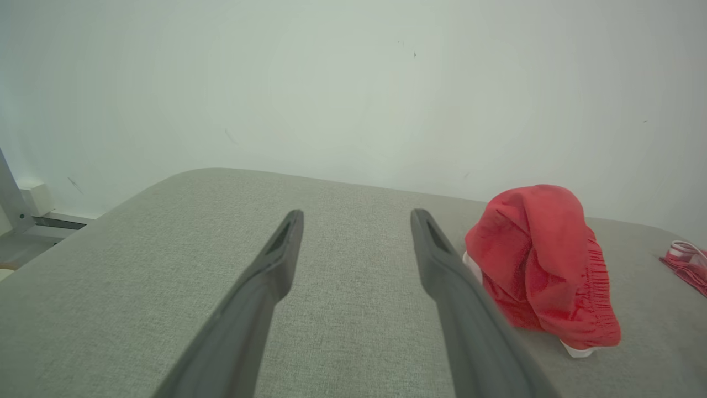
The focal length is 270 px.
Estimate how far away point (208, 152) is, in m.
0.660
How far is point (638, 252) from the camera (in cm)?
40.3
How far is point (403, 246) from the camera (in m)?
0.330
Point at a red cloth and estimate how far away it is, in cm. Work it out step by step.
Location: (533, 249)
Endpoints: (507, 191), (579, 348)
Size in pixels = √((579 - 507)² + (348 - 191)²) = 173 px
Actual size ≈ 14.5 cm
Depth = focal length · actual size / size in pixels = 270 · 14.5 / 173 = 22.6 cm
